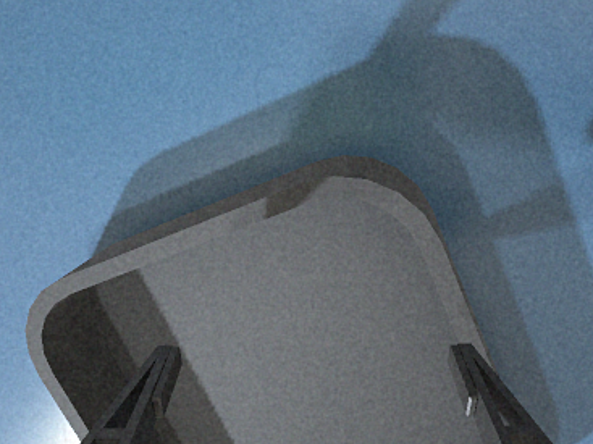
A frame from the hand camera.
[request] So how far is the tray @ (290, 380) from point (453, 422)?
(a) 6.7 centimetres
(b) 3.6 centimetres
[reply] (a)
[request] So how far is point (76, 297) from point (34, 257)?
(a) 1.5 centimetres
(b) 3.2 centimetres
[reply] (b)
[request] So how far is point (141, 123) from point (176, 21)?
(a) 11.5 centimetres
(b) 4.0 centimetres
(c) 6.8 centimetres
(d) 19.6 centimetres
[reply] (b)
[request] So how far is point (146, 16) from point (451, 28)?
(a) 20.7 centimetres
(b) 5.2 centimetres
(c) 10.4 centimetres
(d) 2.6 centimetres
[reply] (c)
